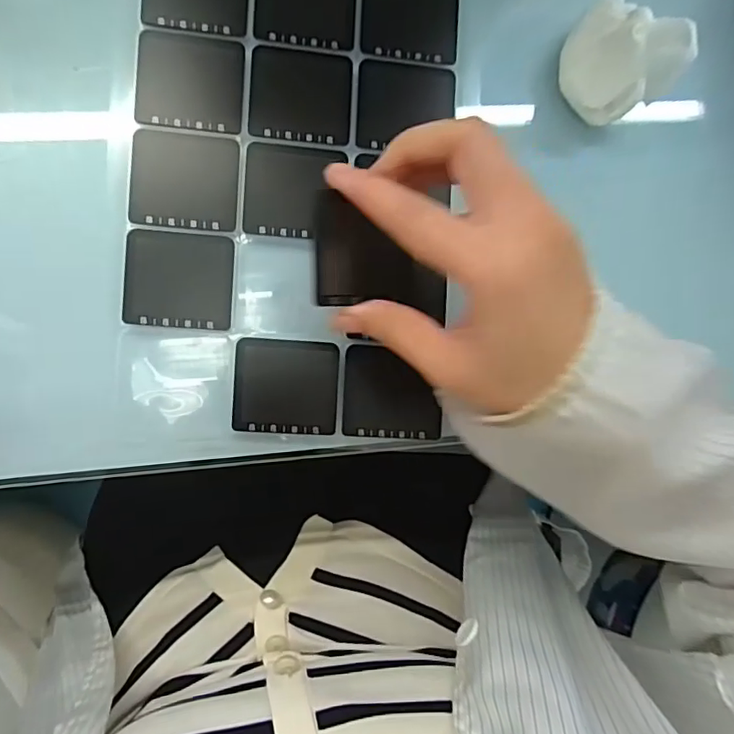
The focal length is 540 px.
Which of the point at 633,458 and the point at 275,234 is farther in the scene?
the point at 275,234

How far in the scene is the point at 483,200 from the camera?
22.1 centimetres

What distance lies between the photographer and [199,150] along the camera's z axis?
0.28 metres

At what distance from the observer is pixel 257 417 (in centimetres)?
28.2

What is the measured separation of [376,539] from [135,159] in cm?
29.4

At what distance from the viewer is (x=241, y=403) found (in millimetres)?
279

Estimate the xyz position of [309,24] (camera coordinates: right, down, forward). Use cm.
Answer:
(-3.5, -18.6, 30.3)

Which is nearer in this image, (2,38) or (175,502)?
(2,38)

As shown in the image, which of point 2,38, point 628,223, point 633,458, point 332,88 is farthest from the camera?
point 628,223

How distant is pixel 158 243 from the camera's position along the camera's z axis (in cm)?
27.3

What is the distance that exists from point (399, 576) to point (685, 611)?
0.16 metres

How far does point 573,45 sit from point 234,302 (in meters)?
0.23

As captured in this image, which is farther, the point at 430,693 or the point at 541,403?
the point at 430,693

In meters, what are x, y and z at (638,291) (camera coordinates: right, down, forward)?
(0.197, -0.055, 0.448)

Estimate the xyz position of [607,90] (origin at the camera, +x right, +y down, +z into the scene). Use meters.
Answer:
(0.125, -0.148, 0.324)

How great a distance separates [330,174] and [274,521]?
0.28 m

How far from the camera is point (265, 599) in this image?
339mm

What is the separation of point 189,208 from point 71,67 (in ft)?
0.72

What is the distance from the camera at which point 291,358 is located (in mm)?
289

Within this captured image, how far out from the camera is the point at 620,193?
1.459ft

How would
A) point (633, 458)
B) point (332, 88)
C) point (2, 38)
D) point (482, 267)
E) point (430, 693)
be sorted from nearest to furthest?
point (482, 267)
point (633, 458)
point (430, 693)
point (332, 88)
point (2, 38)

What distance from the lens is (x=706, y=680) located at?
28.0cm

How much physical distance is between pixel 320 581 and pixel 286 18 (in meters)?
0.34
